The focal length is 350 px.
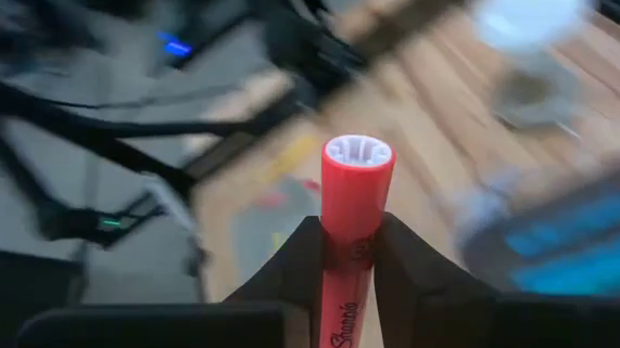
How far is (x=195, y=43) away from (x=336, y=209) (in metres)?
0.93

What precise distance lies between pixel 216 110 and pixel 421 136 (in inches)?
19.37

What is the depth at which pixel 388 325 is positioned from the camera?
0.08m

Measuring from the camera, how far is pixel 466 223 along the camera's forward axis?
1.447ft

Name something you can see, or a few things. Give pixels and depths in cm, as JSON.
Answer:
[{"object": "red marker", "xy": [355, 245], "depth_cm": 9.6}]

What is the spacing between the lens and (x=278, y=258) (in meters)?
0.07

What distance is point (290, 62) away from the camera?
1.954 ft

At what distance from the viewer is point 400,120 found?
55.5cm

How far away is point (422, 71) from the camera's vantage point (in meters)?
0.57

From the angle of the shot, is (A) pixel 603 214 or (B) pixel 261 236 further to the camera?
(B) pixel 261 236

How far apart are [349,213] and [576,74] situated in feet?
1.65

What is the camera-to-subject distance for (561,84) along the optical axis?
1.415 ft

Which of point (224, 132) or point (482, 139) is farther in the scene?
point (224, 132)

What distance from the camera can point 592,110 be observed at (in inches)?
16.51

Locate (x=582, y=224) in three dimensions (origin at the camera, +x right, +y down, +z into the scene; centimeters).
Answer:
(29.3, 5.5, 37.4)

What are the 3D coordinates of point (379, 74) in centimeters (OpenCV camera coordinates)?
(12.2, -17.6, 61.7)

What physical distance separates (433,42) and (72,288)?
2.60 meters

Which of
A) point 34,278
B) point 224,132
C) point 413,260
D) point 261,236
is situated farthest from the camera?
point 34,278
